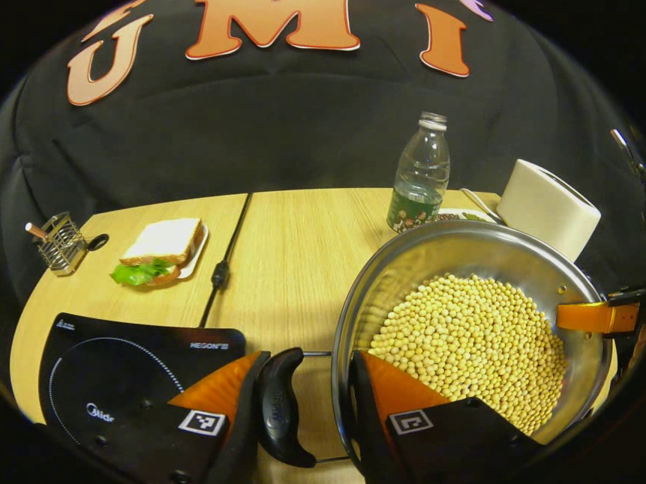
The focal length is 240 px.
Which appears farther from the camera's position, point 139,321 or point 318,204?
point 318,204

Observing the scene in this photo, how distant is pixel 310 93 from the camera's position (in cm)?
34.9

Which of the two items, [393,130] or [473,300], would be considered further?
[393,130]

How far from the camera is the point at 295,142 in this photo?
42.5cm

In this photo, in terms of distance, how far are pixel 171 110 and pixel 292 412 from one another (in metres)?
0.532

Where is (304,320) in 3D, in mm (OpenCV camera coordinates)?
(-19, 98, 248)

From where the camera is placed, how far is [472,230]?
18.8cm

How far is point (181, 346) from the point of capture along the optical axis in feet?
0.527

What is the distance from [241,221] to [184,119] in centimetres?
26.9

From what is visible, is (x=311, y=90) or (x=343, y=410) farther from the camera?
(x=311, y=90)

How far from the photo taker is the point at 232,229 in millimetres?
383

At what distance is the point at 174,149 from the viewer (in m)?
0.394

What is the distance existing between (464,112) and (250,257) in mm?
555

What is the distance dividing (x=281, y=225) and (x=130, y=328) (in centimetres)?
29.1

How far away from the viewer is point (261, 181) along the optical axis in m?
0.491

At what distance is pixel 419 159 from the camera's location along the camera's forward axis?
234mm

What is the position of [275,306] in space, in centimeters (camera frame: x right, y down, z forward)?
(-5.4, 8.5, 26.2)

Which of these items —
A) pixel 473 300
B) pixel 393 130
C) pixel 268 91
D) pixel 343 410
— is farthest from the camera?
pixel 393 130

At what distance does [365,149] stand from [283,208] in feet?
0.721

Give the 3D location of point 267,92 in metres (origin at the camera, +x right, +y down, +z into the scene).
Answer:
(-0.092, -0.306, 0.338)

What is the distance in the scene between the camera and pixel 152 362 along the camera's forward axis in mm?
139

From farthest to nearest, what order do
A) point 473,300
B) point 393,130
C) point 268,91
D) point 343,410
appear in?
point 393,130 > point 268,91 > point 473,300 > point 343,410

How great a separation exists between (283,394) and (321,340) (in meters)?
0.146
